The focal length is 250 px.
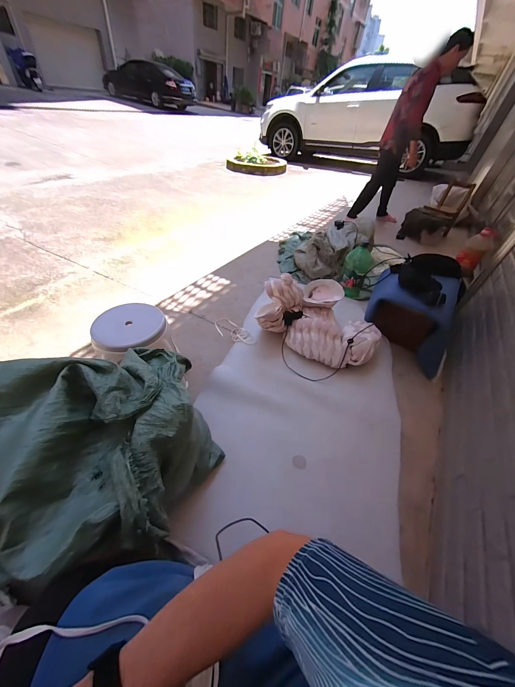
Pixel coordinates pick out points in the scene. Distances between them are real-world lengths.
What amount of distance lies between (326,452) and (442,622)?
2.969 ft

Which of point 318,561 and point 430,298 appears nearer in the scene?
point 318,561

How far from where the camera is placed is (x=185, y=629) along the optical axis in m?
0.217

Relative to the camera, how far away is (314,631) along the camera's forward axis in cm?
18.2

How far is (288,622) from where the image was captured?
20.1cm

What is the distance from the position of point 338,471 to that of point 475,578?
1.451 feet

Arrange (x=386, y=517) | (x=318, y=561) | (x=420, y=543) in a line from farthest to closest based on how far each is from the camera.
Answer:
1. (x=386, y=517)
2. (x=420, y=543)
3. (x=318, y=561)

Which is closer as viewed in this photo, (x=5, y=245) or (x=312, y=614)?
(x=312, y=614)

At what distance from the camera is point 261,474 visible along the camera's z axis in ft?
3.169

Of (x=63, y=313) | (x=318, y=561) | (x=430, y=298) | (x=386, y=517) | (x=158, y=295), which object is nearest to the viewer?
(x=318, y=561)

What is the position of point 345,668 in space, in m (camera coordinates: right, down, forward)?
(0.055, 0.204, 0.159)

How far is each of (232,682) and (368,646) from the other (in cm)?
26.1

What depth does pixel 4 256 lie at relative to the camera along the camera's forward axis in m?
1.811

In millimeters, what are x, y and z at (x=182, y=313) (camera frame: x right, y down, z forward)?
(-430, -174, 1452)

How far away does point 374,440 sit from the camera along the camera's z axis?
38.11 inches

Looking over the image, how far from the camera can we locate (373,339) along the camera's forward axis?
1186 mm

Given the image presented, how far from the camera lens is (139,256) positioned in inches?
79.57

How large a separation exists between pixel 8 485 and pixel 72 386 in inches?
8.54

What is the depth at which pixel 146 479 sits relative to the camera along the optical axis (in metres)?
0.544

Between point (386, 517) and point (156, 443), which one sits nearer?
point (156, 443)

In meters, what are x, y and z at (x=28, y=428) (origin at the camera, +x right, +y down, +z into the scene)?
(-0.460, 0.169, 0.505)

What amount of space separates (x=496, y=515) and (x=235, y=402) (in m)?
0.798

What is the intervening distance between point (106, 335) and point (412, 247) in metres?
2.688
